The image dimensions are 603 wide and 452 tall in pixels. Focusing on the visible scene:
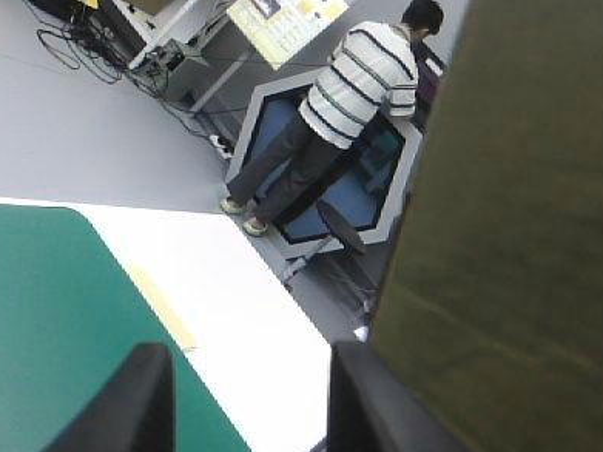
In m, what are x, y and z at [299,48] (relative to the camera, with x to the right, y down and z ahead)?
(-0.010, -1.182, 5.040)

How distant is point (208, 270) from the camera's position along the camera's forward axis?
1715 mm

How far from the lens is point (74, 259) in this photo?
87.5 cm

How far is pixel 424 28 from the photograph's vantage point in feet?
14.279

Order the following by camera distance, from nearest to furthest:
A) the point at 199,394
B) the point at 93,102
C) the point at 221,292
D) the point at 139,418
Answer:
the point at 139,418, the point at 199,394, the point at 221,292, the point at 93,102

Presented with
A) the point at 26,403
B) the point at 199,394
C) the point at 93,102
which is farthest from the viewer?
the point at 93,102

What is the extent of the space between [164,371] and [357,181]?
460.4cm

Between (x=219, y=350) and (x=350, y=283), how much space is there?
11.199 ft

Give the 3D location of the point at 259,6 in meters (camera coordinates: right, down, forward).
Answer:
(-0.278, -1.465, 5.037)

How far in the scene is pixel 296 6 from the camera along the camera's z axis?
4978mm

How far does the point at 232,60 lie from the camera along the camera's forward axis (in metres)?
5.316

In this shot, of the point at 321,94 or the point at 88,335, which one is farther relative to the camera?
the point at 321,94

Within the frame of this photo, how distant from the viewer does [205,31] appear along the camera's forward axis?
5.245m

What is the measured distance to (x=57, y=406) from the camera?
68.7 centimetres

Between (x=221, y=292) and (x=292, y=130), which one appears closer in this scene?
(x=221, y=292)

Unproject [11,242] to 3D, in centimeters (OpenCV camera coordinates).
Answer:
(-30.8, 1.8, 79.6)

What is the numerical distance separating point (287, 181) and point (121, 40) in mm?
1519

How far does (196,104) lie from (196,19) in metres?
0.589

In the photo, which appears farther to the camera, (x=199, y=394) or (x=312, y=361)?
(x=312, y=361)

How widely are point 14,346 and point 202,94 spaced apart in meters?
4.811

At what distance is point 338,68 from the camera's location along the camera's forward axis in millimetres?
4350

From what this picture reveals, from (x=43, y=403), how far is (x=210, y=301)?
0.934 metres

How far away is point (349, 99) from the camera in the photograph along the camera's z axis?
4354 mm
